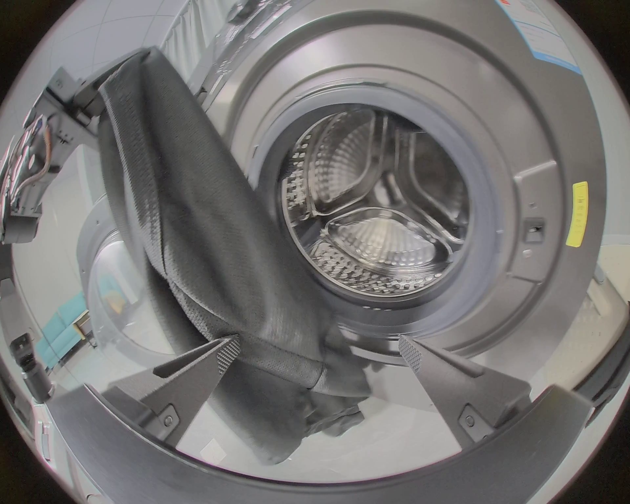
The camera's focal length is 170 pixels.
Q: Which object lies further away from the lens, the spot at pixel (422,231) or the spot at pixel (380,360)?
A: the spot at pixel (422,231)
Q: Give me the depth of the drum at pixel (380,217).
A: approximately 45.0 centimetres
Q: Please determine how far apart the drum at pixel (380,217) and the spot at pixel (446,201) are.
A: approximately 17.6 centimetres
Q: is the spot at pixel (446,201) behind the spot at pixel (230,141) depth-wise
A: yes
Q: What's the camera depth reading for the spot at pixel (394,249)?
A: approximately 45.7 centimetres
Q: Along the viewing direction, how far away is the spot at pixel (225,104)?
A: approximately 17.4 centimetres
